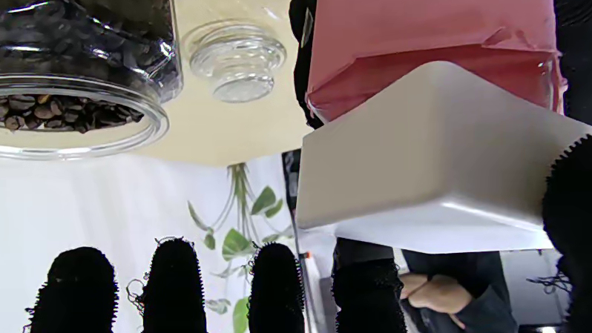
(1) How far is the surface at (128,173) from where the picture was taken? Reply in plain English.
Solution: The camera sees the surface at (128,173) at a depth of 709 mm.
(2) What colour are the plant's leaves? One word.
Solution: Green
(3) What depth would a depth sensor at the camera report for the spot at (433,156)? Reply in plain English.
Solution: The spot at (433,156) sits 75 mm from the camera.
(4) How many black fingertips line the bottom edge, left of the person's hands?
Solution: Four
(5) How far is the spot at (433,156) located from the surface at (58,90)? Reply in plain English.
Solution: The real-world distance between the spot at (433,156) and the surface at (58,90) is approximately 130 mm.
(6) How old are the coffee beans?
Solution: Can't tell from the photo
